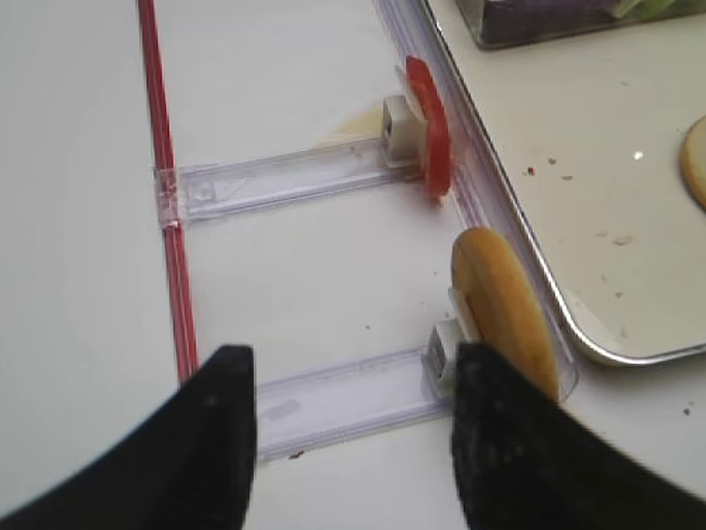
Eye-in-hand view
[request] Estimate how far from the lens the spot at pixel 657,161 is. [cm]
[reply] 38.9cm
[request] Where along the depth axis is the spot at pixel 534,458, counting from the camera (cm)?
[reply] 8.2cm
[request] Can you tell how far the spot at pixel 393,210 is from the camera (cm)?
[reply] 37.7cm
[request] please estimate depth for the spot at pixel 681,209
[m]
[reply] 0.375m
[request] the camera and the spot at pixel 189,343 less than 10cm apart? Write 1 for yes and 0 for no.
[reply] 0
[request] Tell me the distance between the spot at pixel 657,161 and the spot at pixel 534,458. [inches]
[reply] 13.8in
